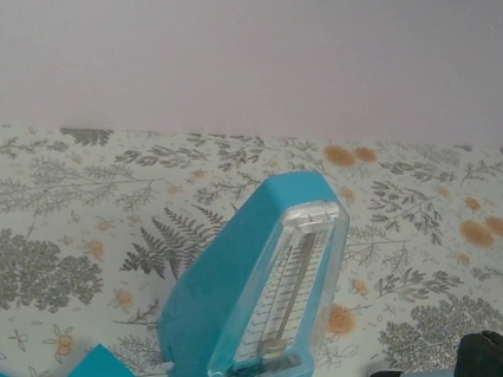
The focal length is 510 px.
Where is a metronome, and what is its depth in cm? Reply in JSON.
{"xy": [241, 326], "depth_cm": 31.1}
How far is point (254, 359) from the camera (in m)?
0.34
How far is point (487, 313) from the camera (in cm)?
50.4
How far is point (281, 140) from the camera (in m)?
0.65
